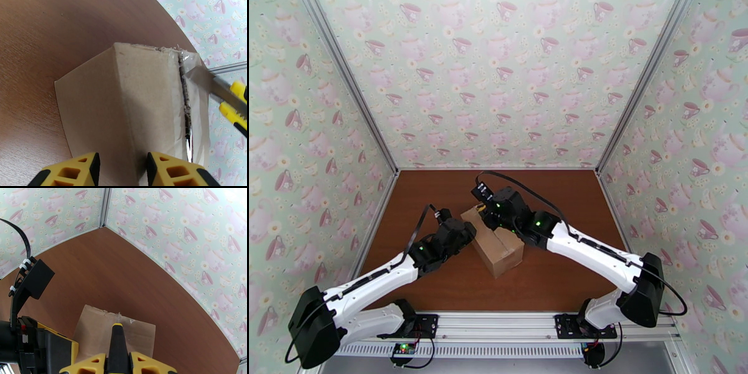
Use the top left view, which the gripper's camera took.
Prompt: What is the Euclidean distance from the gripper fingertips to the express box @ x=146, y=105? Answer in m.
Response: Something like 0.036m.

